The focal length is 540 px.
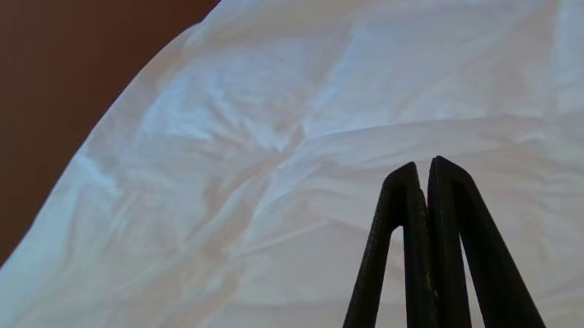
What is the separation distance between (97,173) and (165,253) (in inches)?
8.41

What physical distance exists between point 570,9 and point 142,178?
0.600 metres

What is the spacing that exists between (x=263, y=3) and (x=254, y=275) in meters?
0.720

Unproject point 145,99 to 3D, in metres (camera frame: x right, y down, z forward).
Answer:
(-0.230, -0.103, 0.913)

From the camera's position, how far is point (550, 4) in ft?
2.320

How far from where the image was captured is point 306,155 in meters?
0.654

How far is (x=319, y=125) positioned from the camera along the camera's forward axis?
698mm

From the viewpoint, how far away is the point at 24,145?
173.2 centimetres

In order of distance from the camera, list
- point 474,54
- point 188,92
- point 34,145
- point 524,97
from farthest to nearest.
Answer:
point 34,145 → point 188,92 → point 474,54 → point 524,97

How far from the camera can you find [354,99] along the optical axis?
71.1cm

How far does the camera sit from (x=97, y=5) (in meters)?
2.001

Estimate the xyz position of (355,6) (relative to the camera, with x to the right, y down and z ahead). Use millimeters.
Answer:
(115, -277, 951)

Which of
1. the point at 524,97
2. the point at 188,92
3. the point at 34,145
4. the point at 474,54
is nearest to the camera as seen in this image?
the point at 524,97

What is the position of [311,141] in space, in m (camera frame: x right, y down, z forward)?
(0.027, -0.027, 0.678)

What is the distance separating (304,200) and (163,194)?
0.647 feet

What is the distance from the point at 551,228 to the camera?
0.422 meters

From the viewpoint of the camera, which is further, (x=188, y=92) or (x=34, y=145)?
(x=34, y=145)

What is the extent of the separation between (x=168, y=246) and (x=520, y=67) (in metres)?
0.455

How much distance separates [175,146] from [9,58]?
3.926 feet

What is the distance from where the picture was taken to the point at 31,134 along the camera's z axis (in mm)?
1755

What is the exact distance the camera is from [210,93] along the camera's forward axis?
0.843m

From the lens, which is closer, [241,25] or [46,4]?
[241,25]
